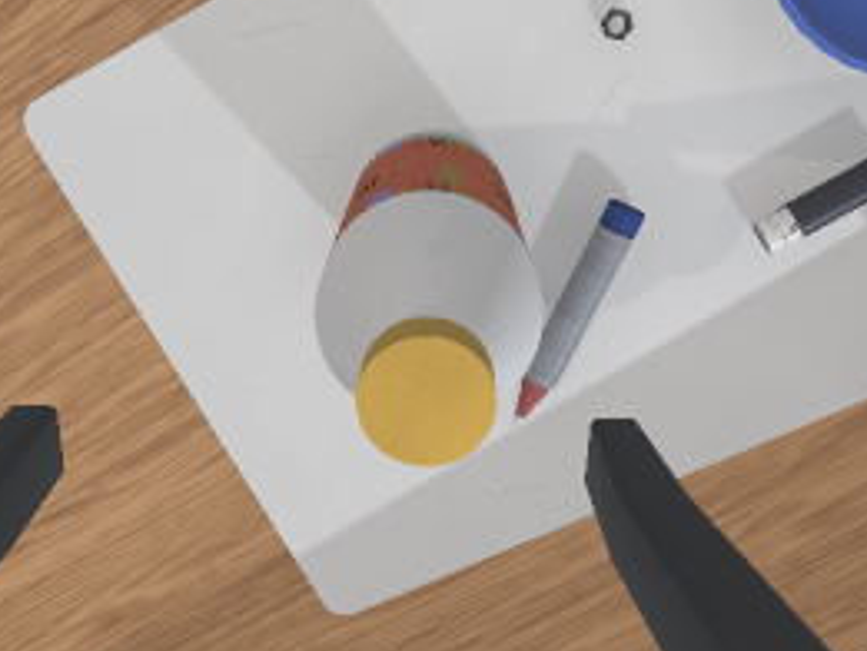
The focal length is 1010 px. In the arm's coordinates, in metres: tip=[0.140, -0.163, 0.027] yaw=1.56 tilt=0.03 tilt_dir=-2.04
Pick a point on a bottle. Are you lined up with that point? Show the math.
Bottle: pixel (430, 280)
Where the gripper would land: (375, 233)
Gap right in the image ≈ 0.014 m
Gap up in the image ≈ -0.006 m
Image right, in the arm's axes = (cos(yaw), sin(yaw)) = (cos(1.56), sin(1.56)) = (0.011, 1.000)
Image up, in the arm's axes = (-sin(yaw), cos(yaw)) = (-1.000, 0.011)
Move = gap right · image right + gap up · image up = 0.014 · (0.011, 1.000) + (-0.006) · (-1.000, 0.011) = (0.006, 0.014) m
Goal = tip + move = (0.140, -0.163) + (0.006, 0.014) = (0.146, -0.149) m
Length of the move = √(0.006² + 0.014²) = 0.015 m
Lined up (within 0.02 m)? 0.015 < 0.02, so yes
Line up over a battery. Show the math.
Battery: pixel (825, 204)
Where the gripper would land: (375, 233)
Gap right in the image ≈ 0.156 m
Gap up in the image ≈ -0.014 m (measured parallel to the ground, though from here the point appears above the landing spot)
Image right, in the arm's axes = (cos(yaw), sin(yaw)) = (cos(1.56), sin(1.56)) = (0.011, 1.000)
Image up, in the arm's axes = (-sin(yaw), cos(yaw)) = (-1.000, 0.011)
Move = gap right · image right + gap up · image up = 0.156 · (0.011, 1.000) + (-0.014) · (-1.000, 0.011) = (0.016, 0.156) m
Goal = tip + move = (0.140, -0.163) + (0.016, 0.156) = (0.156, -0.007) m
Length of the move = √(0.016² + 0.156²) = 0.157 m
Lined up already (within 0.02 m)? 0.157 ≥ 0.02, so no
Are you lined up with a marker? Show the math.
Marker: pixel (579, 303)
Where the gripper would land: (375, 233)
Gap right in the image ≈ 0.071 m
Gap up in the image ≈ -0.054 m
Image right, in the arm's axes = (cos(yaw), sin(yaw)) = (cos(1.56), sin(1.56)) = (0.011, 1.000)
Image up, in the arm's axes = (-sin(yaw), cos(yaw)) = (-1.000, 0.011)
Move = gap right · image right + gap up · image up = 0.071 · (0.011, 1.000) + (-0.054) · (-1.000, 0.011) = (0.055, 0.070) m
Goal = tip + move = (0.140, -0.163) + (0.055, 0.070) = (0.195, -0.093) m
Length of the move = √(0.055² + 0.070²) = 0.089 m
Lined up (within 0.02 m)? 0.089 ≥ 0.02, so no
